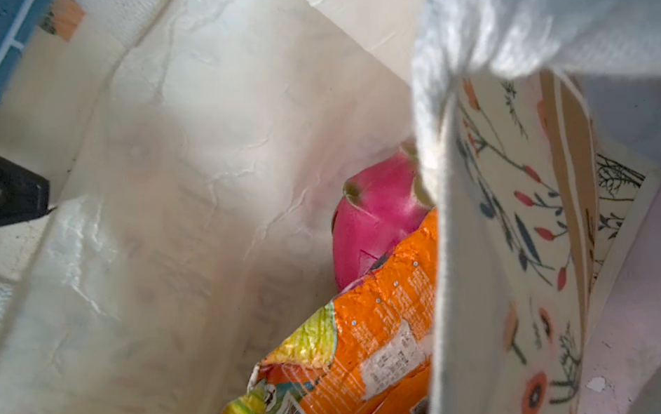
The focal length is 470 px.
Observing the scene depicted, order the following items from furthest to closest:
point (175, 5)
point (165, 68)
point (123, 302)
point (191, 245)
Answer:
point (191, 245)
point (123, 302)
point (165, 68)
point (175, 5)

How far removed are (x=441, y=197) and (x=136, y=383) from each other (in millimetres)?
263

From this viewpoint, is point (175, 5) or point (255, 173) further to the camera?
point (255, 173)

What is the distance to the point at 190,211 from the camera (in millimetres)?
304

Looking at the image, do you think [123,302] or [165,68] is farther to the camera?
[123,302]

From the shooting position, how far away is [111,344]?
0.277m

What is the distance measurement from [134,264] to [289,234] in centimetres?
9.4

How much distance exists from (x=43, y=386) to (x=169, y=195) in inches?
4.27

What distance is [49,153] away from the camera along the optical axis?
9.79 inches

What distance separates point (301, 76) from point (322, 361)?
132 mm

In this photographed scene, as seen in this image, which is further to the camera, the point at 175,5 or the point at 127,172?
the point at 127,172

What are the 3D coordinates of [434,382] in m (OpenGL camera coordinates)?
(0.017, -0.026, -0.071)

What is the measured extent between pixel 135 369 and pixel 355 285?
0.146m

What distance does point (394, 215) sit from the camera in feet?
0.837

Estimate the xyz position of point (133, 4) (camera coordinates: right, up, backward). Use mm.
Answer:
(-79, 77, -223)

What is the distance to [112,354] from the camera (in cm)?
27.8

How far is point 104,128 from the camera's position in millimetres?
257

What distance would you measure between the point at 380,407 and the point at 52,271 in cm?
17.0

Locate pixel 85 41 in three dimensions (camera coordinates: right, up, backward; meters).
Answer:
(-0.101, 0.065, -0.231)

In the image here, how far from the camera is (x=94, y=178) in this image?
0.264 metres

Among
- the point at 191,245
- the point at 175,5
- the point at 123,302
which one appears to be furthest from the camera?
the point at 191,245

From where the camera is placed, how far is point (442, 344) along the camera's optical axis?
0.080 meters

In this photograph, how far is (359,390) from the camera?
0.208 m
